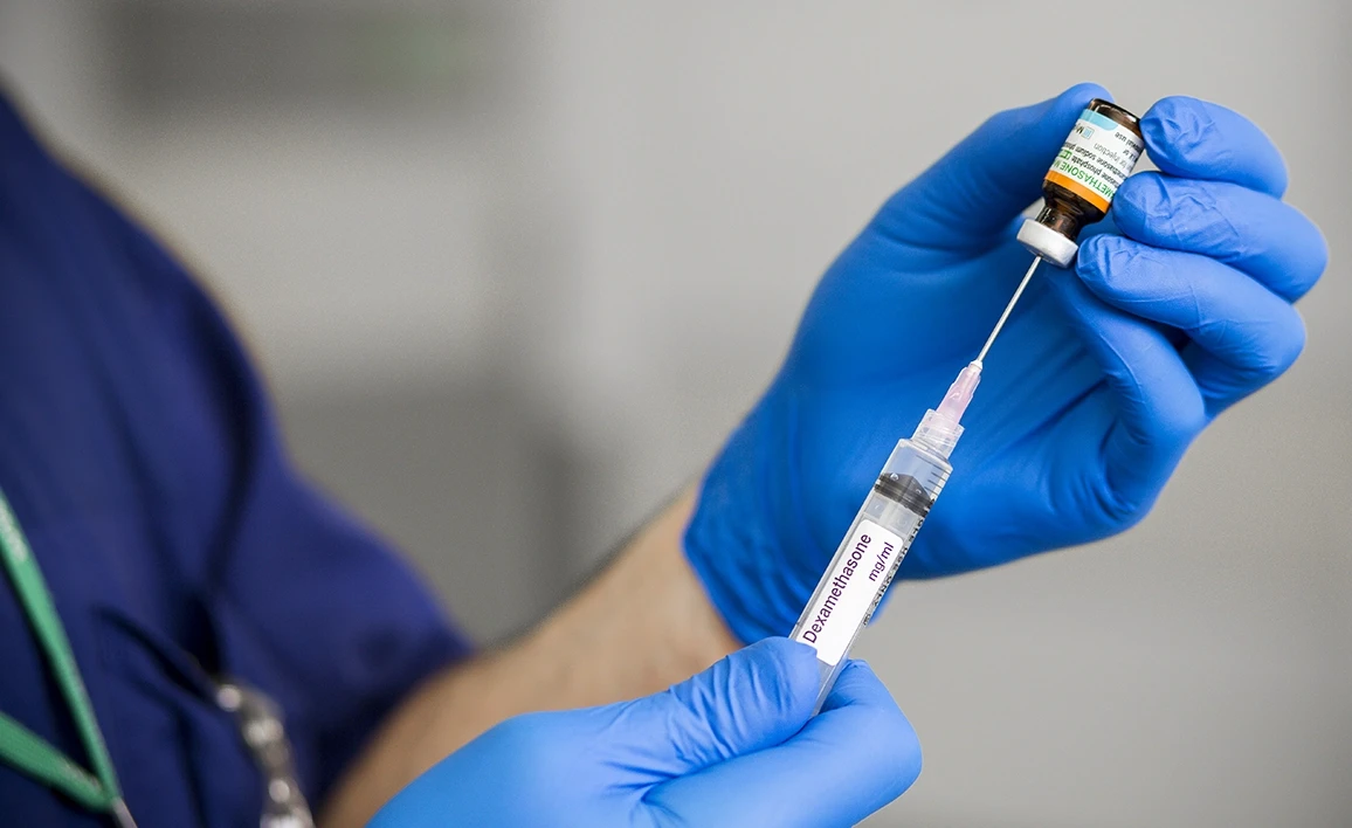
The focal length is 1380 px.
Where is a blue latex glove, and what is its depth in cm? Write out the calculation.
Pixel: (1042, 372)
Edge pixels: (691, 561), (1281, 188)
Size in pixels = sqrt((1281 - 691)^2 + (561 - 188)^2) = 698 px
Real size: about 17.7 cm
Depth = focal length * real size / size in pixels = 1380 * 17.7 / 698 = 35.0 cm
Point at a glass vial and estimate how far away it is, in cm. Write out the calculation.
Pixel: (1083, 180)
Edge pixels: (1041, 256), (1123, 109)
Size in pixels = sqrt((1123 - 1041)^2 + (256 - 109)^2) = 168 px
Real size: about 3.7 cm
Depth = focal length * real size / size in pixels = 1380 * 3.7 / 168 = 30.4 cm
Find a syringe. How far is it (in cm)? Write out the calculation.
Pixel: (887, 524)
Edge pixels: (818, 706), (1033, 260)
Size in pixels = sqrt((1033 - 818)^2 + (706 - 260)^2) = 495 px
Real size: about 11.3 cm
Depth = focal length * real size / size in pixels = 1380 * 11.3 / 495 = 31.5 cm
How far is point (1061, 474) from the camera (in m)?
0.34
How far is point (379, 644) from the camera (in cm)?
44.9
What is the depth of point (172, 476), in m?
0.43
